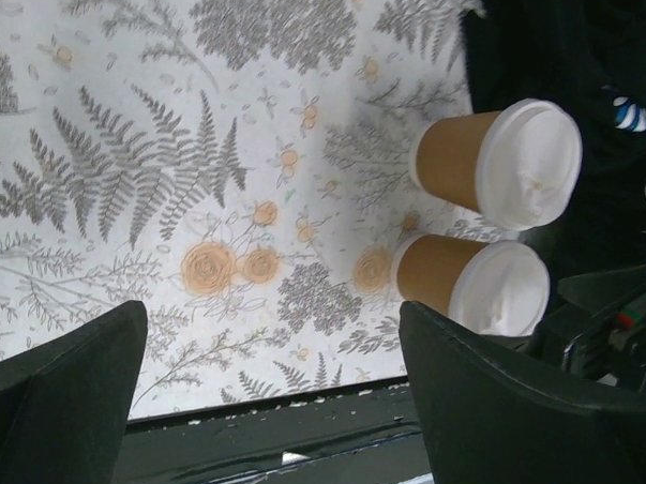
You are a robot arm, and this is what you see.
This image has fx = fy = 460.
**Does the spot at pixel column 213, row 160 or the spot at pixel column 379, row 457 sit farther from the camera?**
The spot at pixel column 379, row 457

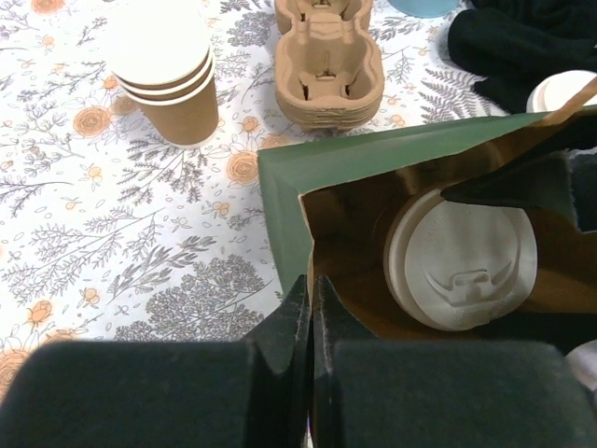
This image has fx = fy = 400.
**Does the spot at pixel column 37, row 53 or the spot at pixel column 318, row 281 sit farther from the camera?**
The spot at pixel column 37, row 53

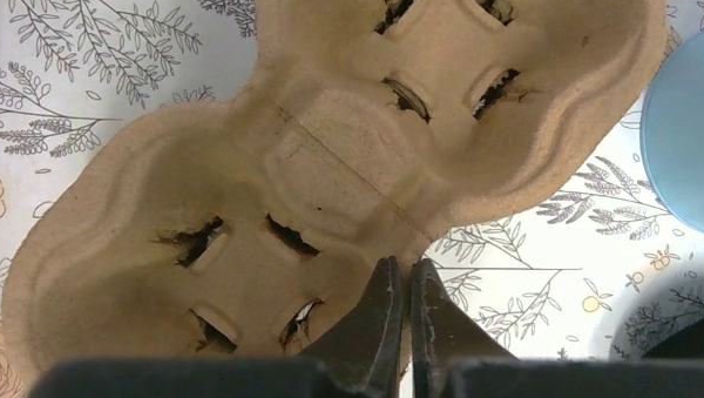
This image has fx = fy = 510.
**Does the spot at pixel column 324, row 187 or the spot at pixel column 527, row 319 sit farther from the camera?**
The spot at pixel column 527, row 319

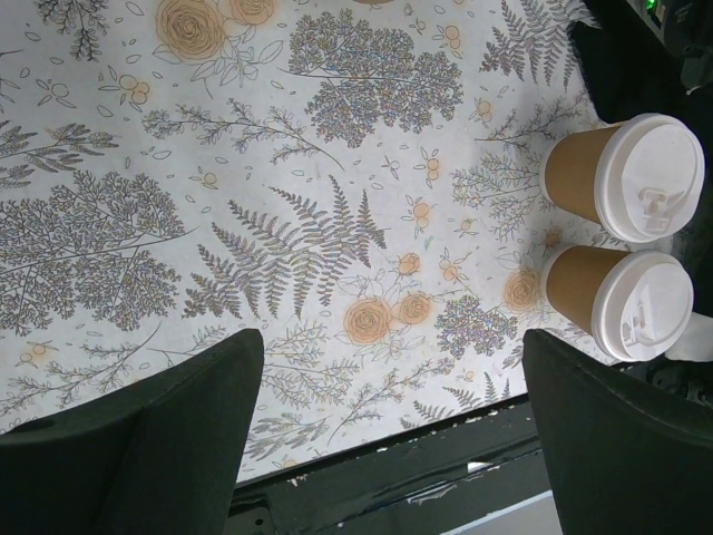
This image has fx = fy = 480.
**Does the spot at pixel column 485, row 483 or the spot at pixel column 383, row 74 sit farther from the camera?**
The spot at pixel column 485, row 483

